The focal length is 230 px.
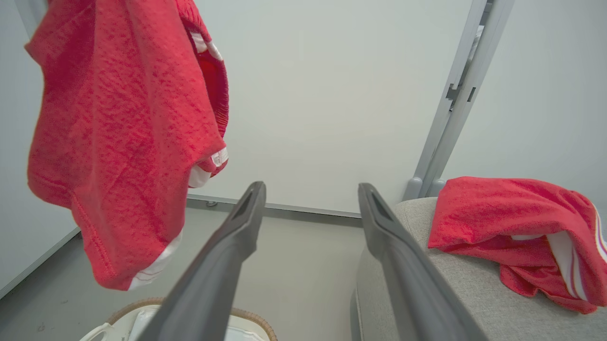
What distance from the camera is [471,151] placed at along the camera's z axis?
0.622 m

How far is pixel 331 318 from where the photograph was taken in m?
0.540

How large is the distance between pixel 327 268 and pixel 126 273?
22.40 inches

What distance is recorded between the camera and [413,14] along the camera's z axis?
0.490 metres

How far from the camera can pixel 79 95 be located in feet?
0.508

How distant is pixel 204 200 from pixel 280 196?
0.900 feet

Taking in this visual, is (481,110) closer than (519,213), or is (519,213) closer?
(519,213)

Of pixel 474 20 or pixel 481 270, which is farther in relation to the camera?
pixel 474 20

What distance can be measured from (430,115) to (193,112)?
1.989 ft

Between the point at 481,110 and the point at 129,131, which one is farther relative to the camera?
the point at 481,110

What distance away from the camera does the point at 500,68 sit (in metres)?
0.518

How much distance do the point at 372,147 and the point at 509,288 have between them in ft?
1.464

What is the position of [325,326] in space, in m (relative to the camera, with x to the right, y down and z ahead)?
(0.052, 0.361, 0.525)

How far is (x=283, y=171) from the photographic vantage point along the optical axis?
711 mm

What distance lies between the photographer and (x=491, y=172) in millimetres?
644

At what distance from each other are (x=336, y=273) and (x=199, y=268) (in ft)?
2.138

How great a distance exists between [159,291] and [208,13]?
68.2cm

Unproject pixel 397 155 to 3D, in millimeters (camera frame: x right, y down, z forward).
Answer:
(264, -40, 649)

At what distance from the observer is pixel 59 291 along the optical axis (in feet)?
1.782

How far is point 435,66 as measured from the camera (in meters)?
0.535

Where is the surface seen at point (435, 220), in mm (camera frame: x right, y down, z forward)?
(181, 71, 315)

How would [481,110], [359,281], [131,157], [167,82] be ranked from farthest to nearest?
[481,110] → [359,281] → [131,157] → [167,82]

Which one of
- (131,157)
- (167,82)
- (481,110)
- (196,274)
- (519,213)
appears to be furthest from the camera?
(481,110)
